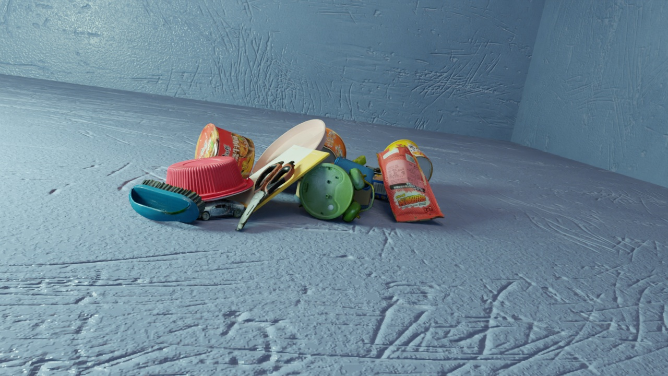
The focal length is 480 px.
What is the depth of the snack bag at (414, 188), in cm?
113.3
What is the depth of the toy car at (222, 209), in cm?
90.9
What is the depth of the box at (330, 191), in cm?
111.9
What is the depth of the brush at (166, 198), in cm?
84.7
